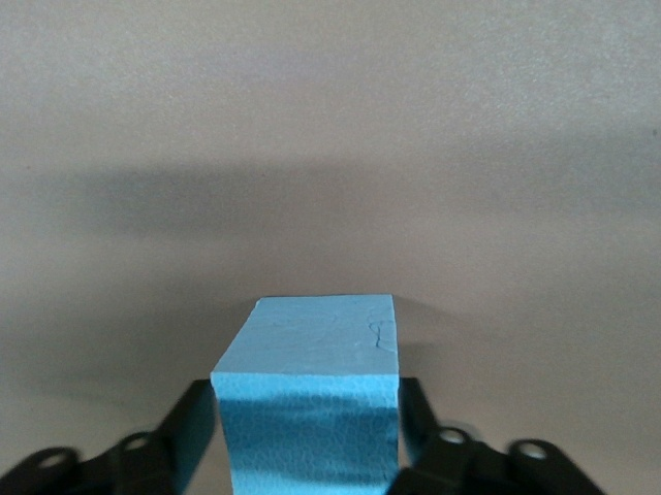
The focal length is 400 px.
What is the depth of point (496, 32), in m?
0.142
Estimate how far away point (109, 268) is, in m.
0.190
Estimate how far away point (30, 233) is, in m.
0.190
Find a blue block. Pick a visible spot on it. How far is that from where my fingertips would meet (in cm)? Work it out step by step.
Where the fingertips would meet: pixel (306, 394), depth ≈ 16.4 cm
Blue block: pixel (306, 378), depth ≈ 12.7 cm
Forward = object depth − fingertip depth = 12.7 − 16.4 = -3.7 cm
Right of the fingertips ≈ 0.2 cm
Down from the fingertips ≈ -1.8 cm
Straight-line distance = √(forward² + right² + down²) = √((-3.7)² + 0.2² + (-1.8)²) = 4.1 cm
